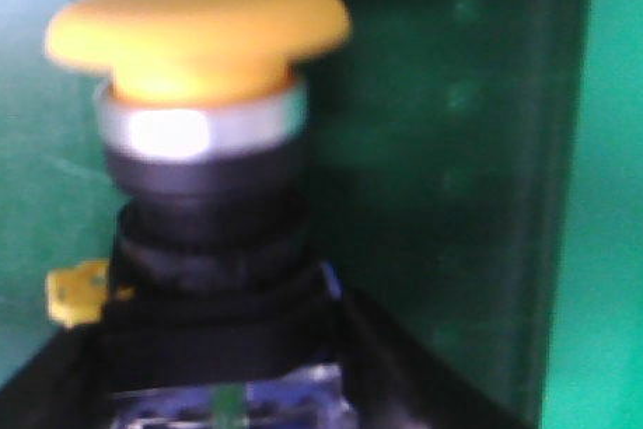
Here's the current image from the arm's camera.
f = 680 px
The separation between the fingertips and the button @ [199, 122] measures 2.0 in.
